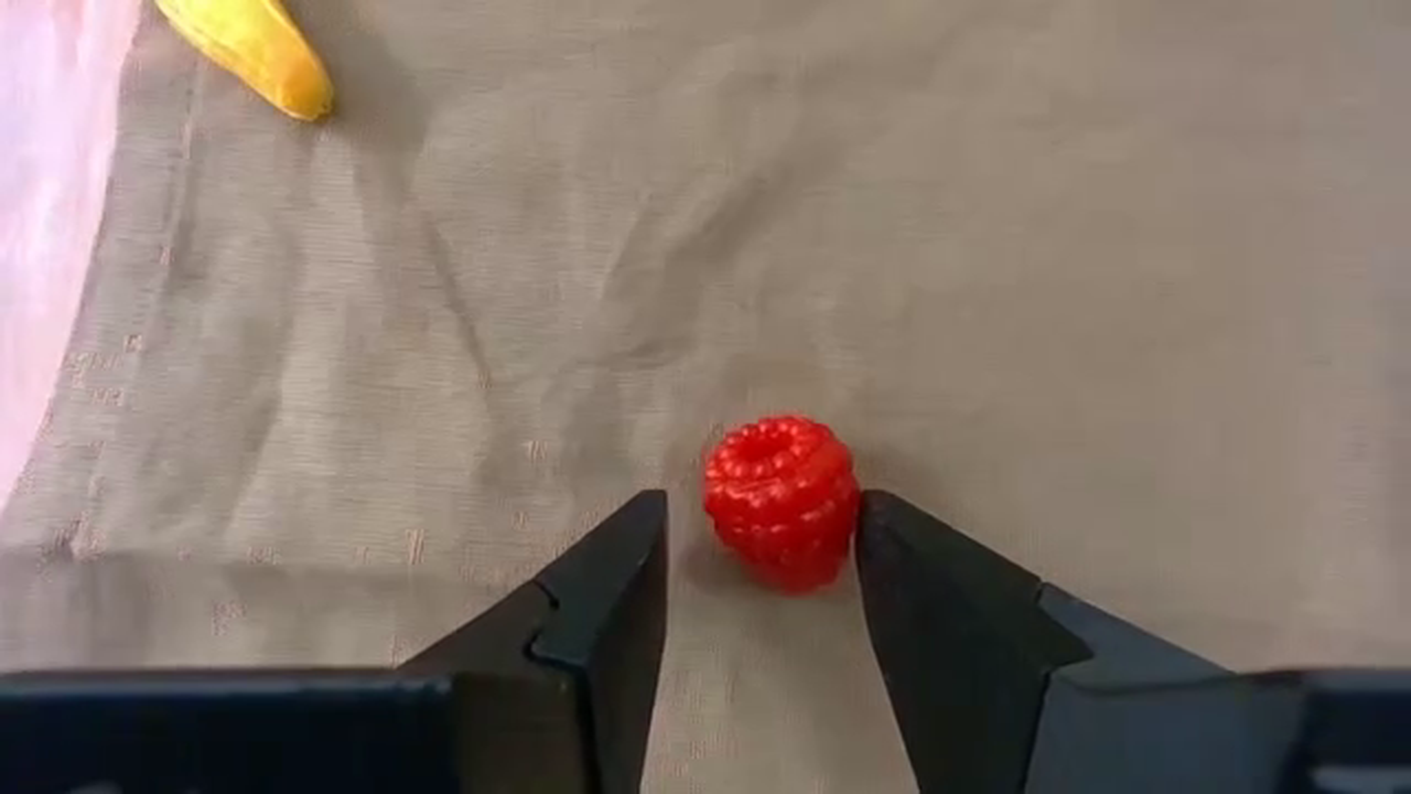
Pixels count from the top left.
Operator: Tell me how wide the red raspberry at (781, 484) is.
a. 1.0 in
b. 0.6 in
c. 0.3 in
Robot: a. 1.0 in
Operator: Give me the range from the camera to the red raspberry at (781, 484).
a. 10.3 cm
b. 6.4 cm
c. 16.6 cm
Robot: a. 10.3 cm
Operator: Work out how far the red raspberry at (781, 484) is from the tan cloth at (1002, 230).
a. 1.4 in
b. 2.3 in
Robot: b. 2.3 in
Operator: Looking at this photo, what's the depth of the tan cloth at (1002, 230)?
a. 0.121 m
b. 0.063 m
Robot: a. 0.121 m
